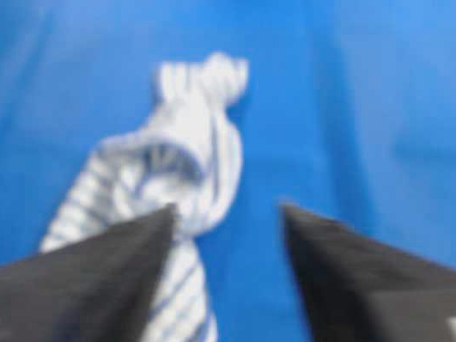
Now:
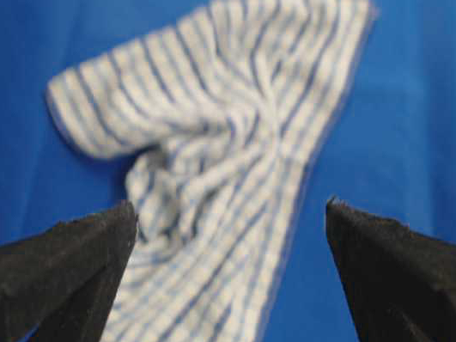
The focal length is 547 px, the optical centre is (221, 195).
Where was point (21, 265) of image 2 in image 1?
on the gripper
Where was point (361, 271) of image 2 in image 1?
on the gripper
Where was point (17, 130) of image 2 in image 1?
out of view
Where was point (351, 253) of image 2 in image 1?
on the gripper
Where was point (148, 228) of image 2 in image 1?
hidden
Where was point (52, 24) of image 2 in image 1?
out of view
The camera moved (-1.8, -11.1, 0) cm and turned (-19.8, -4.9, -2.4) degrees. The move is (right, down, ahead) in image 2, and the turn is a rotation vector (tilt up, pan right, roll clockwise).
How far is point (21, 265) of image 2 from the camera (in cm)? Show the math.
Match in image 1: it moves with the camera, so can't triangulate
Depth ≈ 10.7 cm
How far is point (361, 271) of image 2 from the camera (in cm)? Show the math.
Match in image 1: it moves with the camera, so can't triangulate
Depth ≈ 13.3 cm
